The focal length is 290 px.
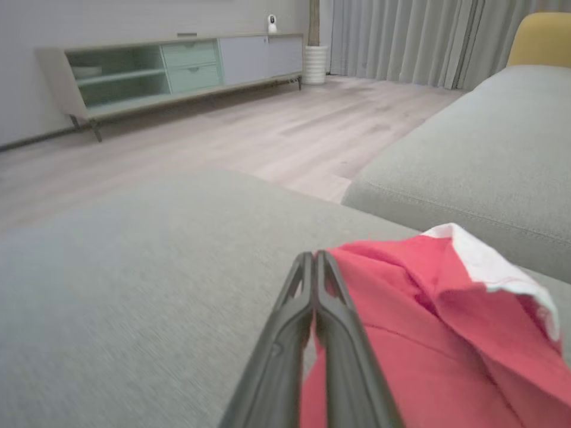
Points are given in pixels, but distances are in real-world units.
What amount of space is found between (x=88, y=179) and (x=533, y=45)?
2851 millimetres

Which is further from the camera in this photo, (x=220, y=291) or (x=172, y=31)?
(x=172, y=31)

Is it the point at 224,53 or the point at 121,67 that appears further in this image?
the point at 224,53

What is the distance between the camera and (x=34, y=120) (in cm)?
185.6

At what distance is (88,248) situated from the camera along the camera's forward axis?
32.0cm

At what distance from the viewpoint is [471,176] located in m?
0.460

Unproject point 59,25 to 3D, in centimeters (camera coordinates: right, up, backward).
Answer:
(-130.6, 108.8, -182.1)

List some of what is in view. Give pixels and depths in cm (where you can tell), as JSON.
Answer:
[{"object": "garment", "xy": [436, 333]}, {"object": "low cabinet", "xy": [169, 65], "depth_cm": 204.2}]

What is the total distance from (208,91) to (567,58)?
2458mm

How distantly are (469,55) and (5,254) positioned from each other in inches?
146.43

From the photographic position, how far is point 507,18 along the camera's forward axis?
8.471ft

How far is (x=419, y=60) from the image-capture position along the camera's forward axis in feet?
10.430

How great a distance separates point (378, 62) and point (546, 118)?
125.96 inches

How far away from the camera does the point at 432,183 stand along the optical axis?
1.534ft

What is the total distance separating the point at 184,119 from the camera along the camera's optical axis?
87.44 inches

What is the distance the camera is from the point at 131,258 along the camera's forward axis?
298 mm

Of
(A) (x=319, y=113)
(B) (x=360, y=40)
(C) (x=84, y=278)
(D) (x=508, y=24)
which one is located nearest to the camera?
(C) (x=84, y=278)

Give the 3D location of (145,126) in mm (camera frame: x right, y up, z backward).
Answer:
(-943, 590, -2110)
